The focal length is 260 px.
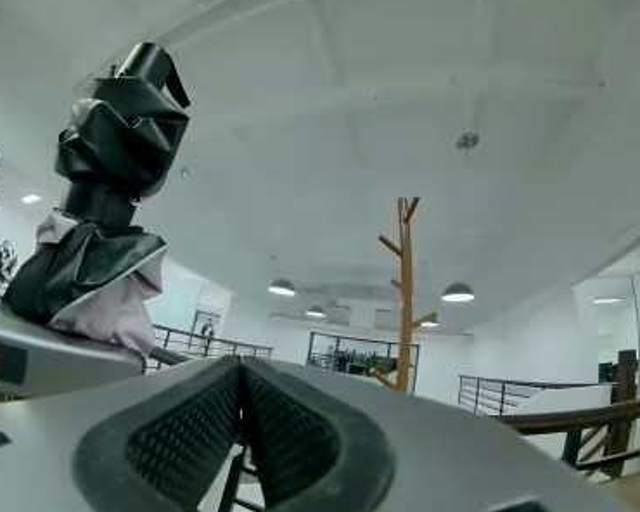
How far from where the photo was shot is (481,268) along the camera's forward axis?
567.8 cm

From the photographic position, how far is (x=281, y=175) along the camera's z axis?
3.810m

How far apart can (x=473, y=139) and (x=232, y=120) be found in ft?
8.536

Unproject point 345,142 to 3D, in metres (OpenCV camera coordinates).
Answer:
(0.362, -1.402, 3.171)

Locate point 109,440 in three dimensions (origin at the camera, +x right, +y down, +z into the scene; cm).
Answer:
(-4.6, 4.7, 4.3)

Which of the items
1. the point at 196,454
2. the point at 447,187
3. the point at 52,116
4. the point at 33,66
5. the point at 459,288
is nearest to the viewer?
the point at 196,454

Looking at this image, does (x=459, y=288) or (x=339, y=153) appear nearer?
(x=339, y=153)

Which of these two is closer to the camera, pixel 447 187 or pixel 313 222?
pixel 447 187

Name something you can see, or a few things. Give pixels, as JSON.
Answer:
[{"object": "wooden coat rack", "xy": [402, 284]}]

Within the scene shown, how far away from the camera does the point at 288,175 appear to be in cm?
380.5

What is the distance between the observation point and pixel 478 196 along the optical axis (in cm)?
376.1

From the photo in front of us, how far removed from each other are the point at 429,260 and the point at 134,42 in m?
6.192

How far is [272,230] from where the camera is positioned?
5316 mm

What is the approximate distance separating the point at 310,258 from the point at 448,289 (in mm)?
3016

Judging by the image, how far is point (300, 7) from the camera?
1617mm

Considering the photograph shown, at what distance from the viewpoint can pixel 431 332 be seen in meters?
8.133

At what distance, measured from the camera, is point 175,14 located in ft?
4.632

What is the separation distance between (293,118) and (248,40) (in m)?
1.070
